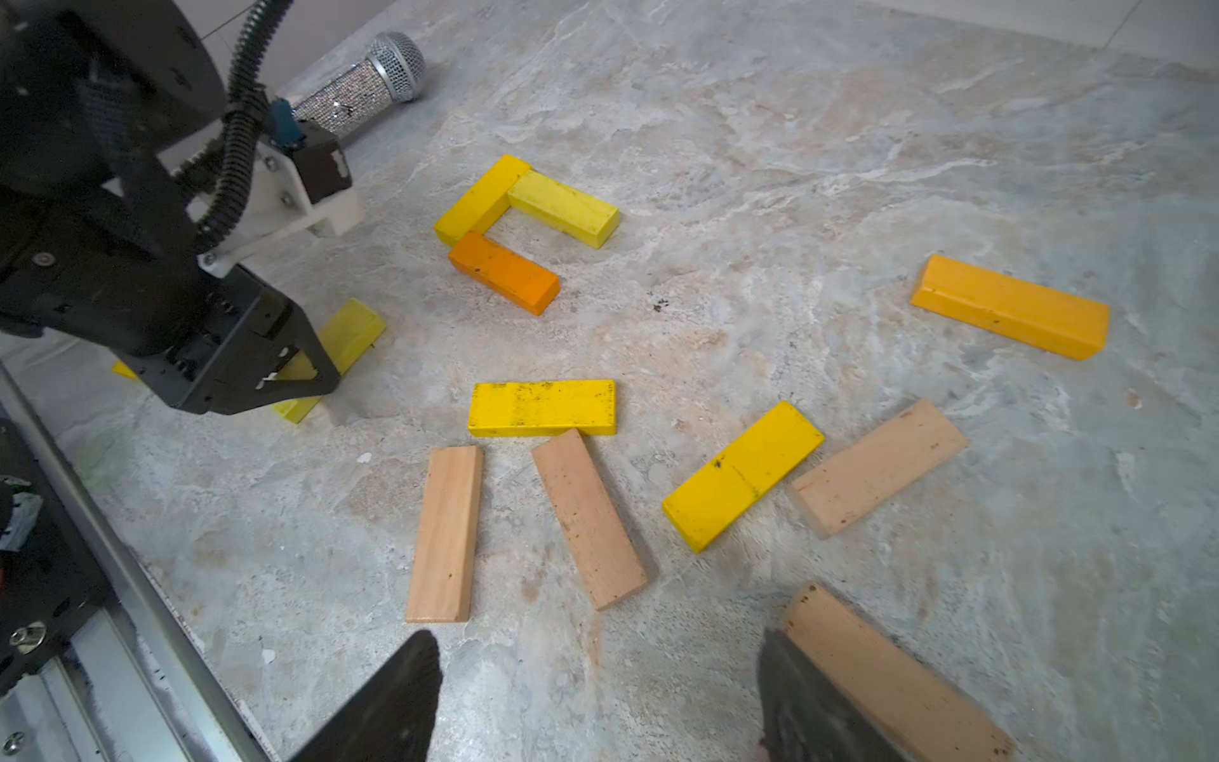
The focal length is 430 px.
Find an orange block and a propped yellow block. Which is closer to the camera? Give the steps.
Orange block: at (518, 279), depth ≈ 30.9 cm
Propped yellow block: at (548, 408), depth ≈ 26.2 cm
Depths: 26.2 < 30.9
Answer: propped yellow block
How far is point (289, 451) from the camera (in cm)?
28.9
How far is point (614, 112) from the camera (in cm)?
40.0
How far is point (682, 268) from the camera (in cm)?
31.3
